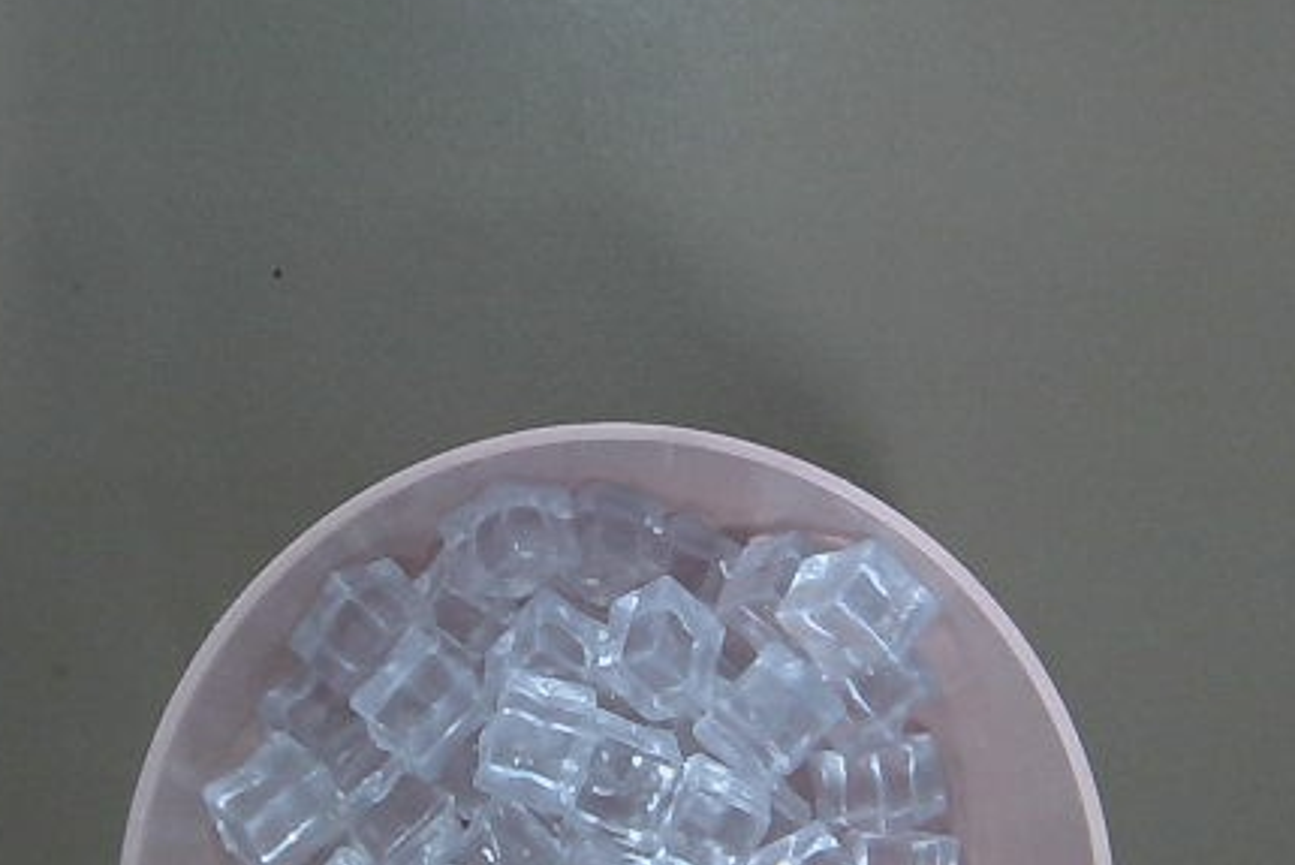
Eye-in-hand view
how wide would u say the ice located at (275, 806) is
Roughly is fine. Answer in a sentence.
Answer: Side to side, the width of the ice located at (275, 806) is about 3cm.
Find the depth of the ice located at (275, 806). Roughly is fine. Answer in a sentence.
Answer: The range from the camera to the ice located at (275, 806) is 31cm.
